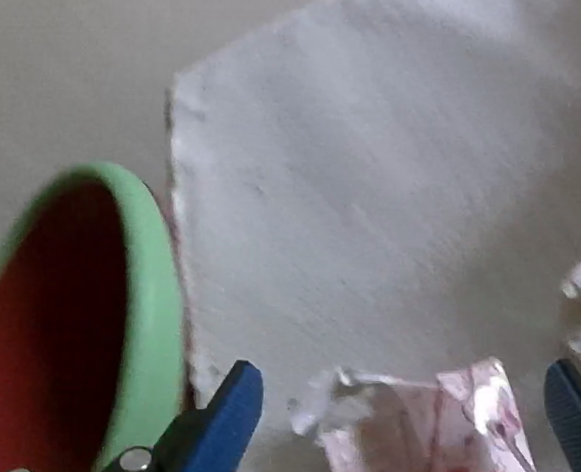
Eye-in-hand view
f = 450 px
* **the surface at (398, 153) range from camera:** 207mm
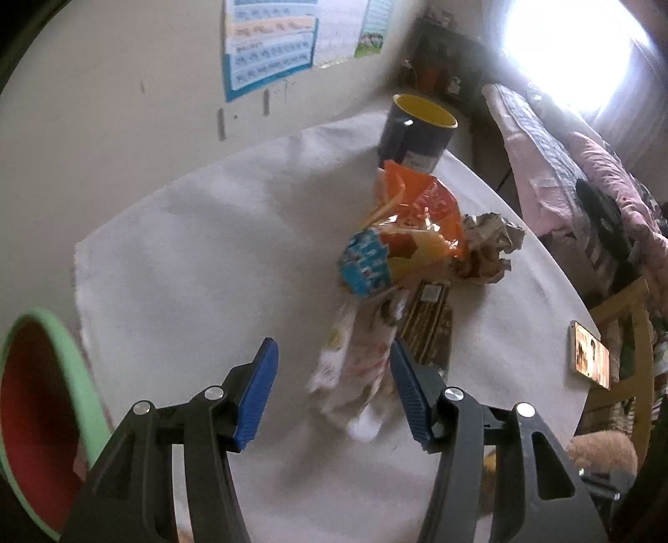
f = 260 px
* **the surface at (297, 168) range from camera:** 268mm
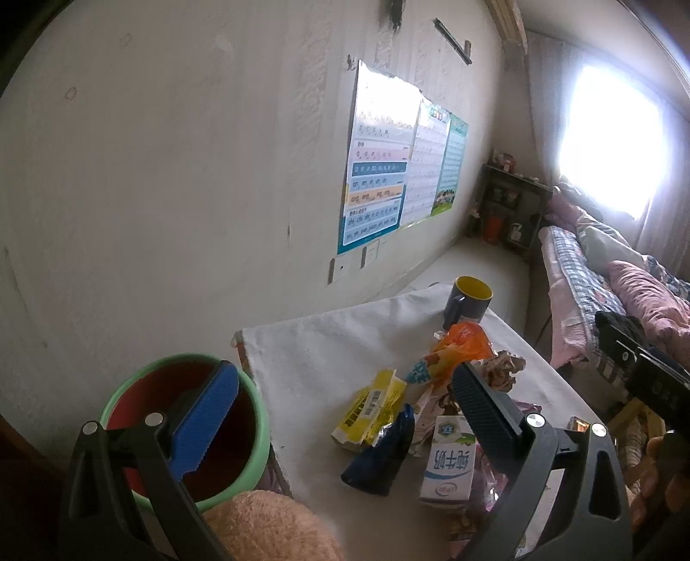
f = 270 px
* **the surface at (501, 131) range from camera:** 1909mm
